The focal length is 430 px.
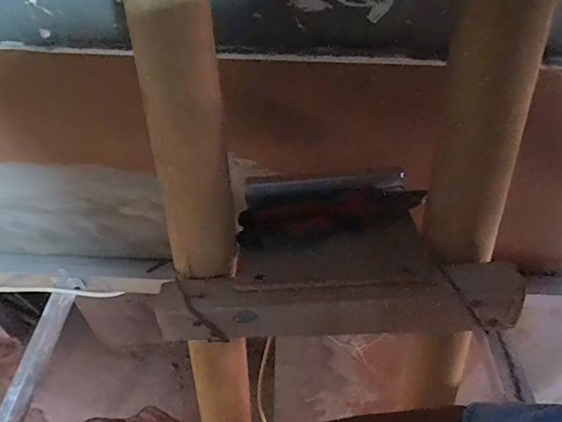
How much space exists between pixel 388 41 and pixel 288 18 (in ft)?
0.30

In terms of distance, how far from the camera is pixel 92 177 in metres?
0.53

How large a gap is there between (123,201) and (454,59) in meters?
0.42

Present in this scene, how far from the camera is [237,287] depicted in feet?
1.25

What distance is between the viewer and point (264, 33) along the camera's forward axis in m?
0.38

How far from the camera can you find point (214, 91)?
33.7 cm

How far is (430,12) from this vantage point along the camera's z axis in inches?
14.33

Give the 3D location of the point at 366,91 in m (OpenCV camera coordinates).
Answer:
(0.083, -0.115, 0.414)

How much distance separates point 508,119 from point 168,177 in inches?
10.96

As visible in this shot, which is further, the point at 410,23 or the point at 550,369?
the point at 550,369

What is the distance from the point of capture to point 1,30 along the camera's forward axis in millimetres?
393

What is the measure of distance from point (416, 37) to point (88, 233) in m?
0.48

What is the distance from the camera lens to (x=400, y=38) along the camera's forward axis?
15.01 inches

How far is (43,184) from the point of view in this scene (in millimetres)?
549

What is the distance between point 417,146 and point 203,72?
0.22m

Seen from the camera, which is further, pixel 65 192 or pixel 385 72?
pixel 65 192

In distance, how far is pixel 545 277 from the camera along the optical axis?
1.997 feet

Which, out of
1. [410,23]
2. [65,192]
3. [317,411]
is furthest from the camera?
[317,411]

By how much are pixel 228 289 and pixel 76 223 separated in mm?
316

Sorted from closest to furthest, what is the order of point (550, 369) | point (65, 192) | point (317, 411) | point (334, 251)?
point (334, 251)
point (65, 192)
point (550, 369)
point (317, 411)

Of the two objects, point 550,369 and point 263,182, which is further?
point 550,369

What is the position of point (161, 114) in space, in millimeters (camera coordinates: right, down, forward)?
(-93, -75, 333)

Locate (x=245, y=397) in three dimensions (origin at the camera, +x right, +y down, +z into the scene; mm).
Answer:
(-43, 223, 512)
